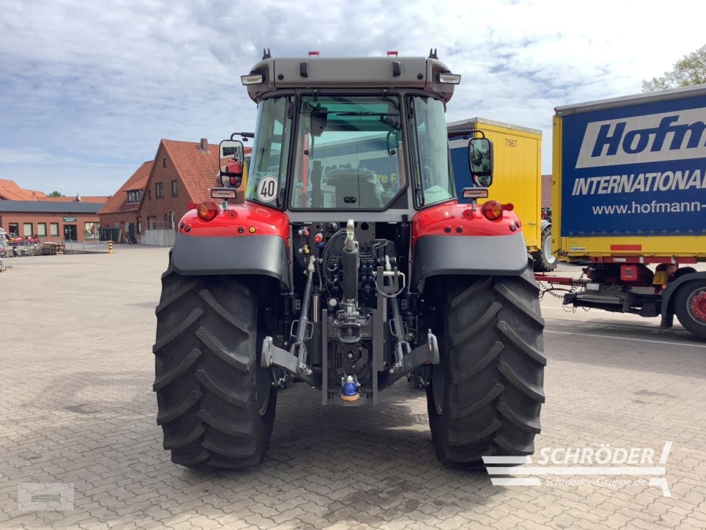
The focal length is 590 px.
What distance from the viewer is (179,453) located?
12.2 ft

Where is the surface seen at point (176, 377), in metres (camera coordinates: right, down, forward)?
(-1.08, 0.69, 3.58)

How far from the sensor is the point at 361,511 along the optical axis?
11.3 ft

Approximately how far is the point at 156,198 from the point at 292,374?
56.6 m

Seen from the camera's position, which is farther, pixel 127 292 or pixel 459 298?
pixel 127 292

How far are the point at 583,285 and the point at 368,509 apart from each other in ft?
26.4

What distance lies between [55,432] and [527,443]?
3.91 metres

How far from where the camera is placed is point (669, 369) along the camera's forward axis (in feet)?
23.8

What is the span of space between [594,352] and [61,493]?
23.3 ft

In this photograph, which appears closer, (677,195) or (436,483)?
(436,483)

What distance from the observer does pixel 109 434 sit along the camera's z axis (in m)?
4.96

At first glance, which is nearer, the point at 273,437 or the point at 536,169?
the point at 273,437

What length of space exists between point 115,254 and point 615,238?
128 feet

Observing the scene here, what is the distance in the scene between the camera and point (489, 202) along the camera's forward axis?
384 centimetres

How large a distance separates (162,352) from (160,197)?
183 feet

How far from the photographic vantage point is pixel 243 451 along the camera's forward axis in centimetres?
369

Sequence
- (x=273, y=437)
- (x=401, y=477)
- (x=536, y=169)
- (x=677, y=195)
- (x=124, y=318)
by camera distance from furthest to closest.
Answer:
(x=536, y=169)
(x=124, y=318)
(x=677, y=195)
(x=273, y=437)
(x=401, y=477)

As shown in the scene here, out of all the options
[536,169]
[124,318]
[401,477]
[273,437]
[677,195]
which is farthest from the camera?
[536,169]

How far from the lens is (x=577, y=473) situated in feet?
13.2

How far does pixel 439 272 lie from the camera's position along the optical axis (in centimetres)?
363

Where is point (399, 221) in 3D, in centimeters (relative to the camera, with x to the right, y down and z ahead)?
(34, -31, 425)

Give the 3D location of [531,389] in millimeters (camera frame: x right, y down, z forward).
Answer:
(1092, 758, 3579)

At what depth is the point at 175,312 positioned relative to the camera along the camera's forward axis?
367cm
